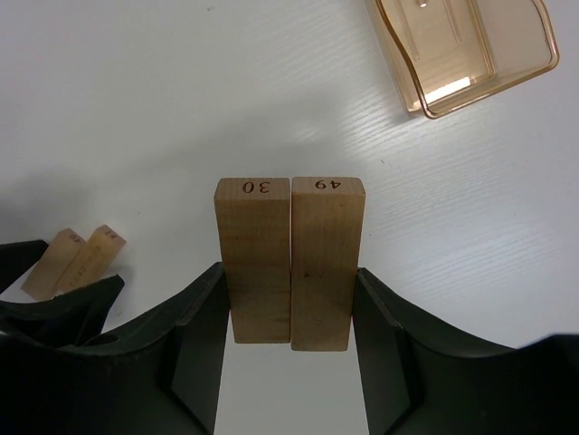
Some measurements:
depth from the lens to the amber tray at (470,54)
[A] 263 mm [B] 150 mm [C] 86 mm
[A] 263 mm
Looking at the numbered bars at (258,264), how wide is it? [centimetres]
2.4 cm
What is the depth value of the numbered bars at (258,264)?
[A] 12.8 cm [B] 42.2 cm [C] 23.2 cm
[A] 12.8 cm
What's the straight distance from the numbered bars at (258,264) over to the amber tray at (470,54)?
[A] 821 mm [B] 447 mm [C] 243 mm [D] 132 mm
[C] 243 mm
